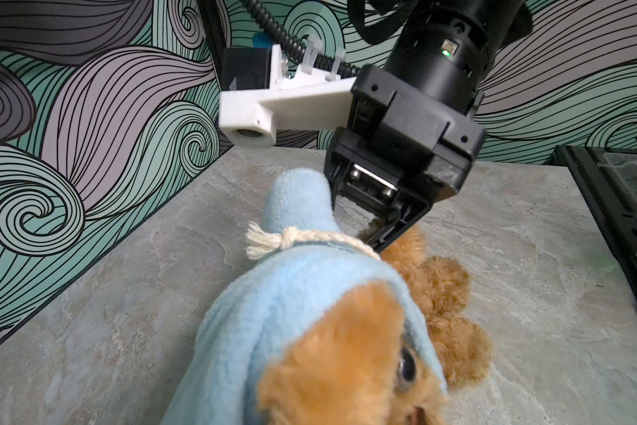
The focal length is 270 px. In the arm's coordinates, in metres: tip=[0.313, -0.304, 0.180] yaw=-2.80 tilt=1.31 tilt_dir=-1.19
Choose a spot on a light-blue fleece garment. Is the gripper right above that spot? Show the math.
Light-blue fleece garment: pixel (310, 287)
Spot straight below the gripper: (308, 403)
Offset right in the picture ≈ 0.007 m
Offset up in the picture ≈ 0.013 m
Picture right, in the arm's axes = (cos(yaw), sin(yaw)) = (cos(-2.80), sin(-2.80)) = (-0.942, -0.335)
Picture up, in the arm's axes = (-sin(yaw), cos(yaw)) = (0.335, -0.942)
Move = offset right * picture right + offset up * picture up = 0.007 * (-0.942, -0.335) + 0.013 * (0.335, -0.942) = (-0.002, -0.015) m
Goal = tip + move = (0.313, -0.304) + (-0.002, -0.015) = (0.311, -0.319) m
Length of the move = sqrt((-0.002)^2 + (-0.015)^2) = 0.015 m
Lined up (within 0.02 m)? 0.015 < 0.02, so yes
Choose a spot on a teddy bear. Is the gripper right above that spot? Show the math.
Teddy bear: pixel (339, 409)
Spot straight below the gripper: (308, 403)
Offset right in the picture ≈ 0.012 m
Offset up in the picture ≈ -0.014 m
Picture right, in the arm's axes = (cos(yaw), sin(yaw)) = (cos(-2.80), sin(-2.80)) = (-0.942, -0.335)
Picture up, in the arm's axes = (-sin(yaw), cos(yaw)) = (0.335, -0.942)
Move = offset right * picture right + offset up * picture up = 0.012 * (-0.942, -0.335) + (-0.014) * (0.335, -0.942) = (-0.016, 0.009) m
Goal = tip + move = (0.313, -0.304) + (-0.016, 0.009) = (0.297, -0.295) m
Length of the move = sqrt((-0.016)^2 + 0.009^2) = 0.018 m
Lined up (within 0.02 m)? 0.018 < 0.02, so yes
